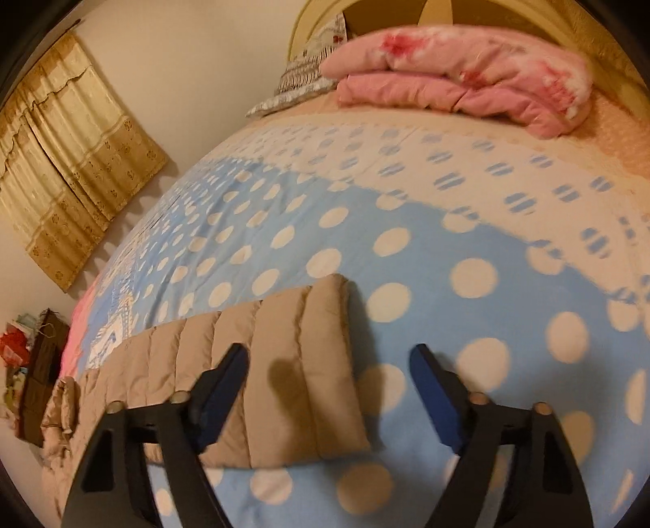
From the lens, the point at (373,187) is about 249 mm away.
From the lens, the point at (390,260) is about 182 mm away.
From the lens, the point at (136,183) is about 1352 mm away.
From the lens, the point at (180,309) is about 271 mm away.
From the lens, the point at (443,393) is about 74 mm away.
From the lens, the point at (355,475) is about 103 mm away.
